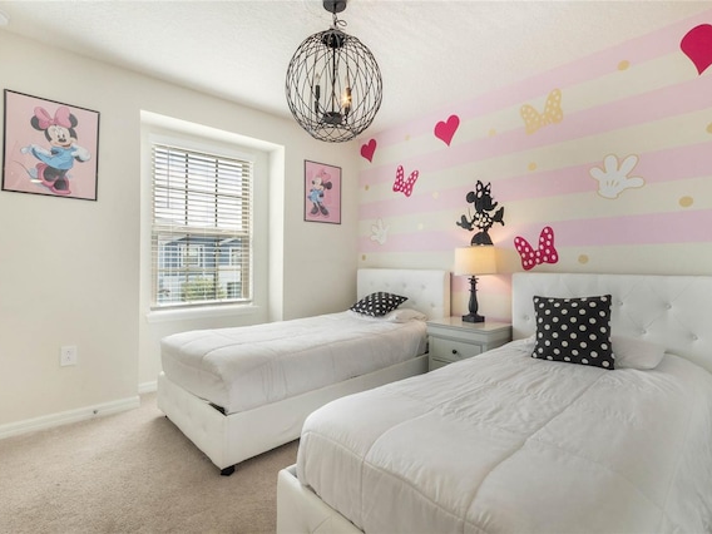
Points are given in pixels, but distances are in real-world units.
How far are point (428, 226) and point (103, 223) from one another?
2644 millimetres

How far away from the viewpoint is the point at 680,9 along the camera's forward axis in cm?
203

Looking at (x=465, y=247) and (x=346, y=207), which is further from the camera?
(x=346, y=207)

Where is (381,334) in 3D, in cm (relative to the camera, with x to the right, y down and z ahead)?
(19, 50, 271)

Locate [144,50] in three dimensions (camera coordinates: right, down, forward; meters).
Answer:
(-1.42, -1.46, 2.48)

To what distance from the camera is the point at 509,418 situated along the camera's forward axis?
1.24 m

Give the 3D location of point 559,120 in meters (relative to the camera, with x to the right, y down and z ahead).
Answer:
(1.47, -1.05, 2.60)

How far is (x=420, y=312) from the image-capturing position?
3.35 metres

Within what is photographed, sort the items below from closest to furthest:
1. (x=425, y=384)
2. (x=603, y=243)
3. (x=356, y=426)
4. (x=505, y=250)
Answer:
(x=356, y=426)
(x=425, y=384)
(x=603, y=243)
(x=505, y=250)

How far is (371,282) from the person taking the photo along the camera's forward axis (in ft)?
12.7

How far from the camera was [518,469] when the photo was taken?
92 centimetres

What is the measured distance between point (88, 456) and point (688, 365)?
3276 mm

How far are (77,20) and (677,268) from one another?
151 inches

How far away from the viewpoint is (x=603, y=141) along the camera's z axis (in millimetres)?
2389

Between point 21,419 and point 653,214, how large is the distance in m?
4.16

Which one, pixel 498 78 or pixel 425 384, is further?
pixel 498 78

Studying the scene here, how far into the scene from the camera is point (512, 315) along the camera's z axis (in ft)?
9.22

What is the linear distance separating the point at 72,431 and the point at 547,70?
13.4ft

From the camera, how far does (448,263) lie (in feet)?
10.9

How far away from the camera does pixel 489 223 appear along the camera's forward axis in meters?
3.02

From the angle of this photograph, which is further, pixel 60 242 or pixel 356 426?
pixel 60 242

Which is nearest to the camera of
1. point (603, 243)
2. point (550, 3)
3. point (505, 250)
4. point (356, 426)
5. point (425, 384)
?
point (356, 426)

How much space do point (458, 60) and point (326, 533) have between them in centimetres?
281
